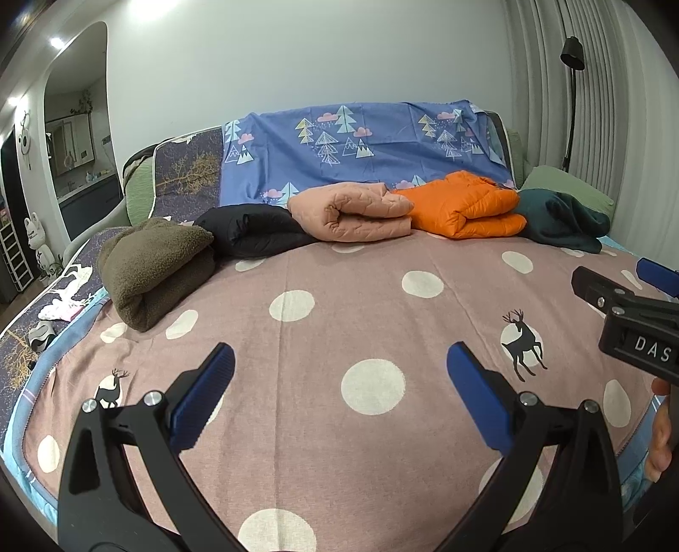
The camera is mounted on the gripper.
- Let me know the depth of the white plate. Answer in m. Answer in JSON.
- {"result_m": null}
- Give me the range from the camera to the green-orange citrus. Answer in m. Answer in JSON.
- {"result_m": null}
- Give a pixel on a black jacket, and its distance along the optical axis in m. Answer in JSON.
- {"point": [251, 231], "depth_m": 0.491}
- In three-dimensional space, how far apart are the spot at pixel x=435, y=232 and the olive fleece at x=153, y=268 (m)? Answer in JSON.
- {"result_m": 0.569}
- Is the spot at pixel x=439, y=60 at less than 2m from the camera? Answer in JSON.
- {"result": true}
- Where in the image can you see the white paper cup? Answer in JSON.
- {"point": null}
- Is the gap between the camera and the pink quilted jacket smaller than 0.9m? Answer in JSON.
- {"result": true}
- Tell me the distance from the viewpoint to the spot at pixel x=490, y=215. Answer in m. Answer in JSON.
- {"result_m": 0.491}
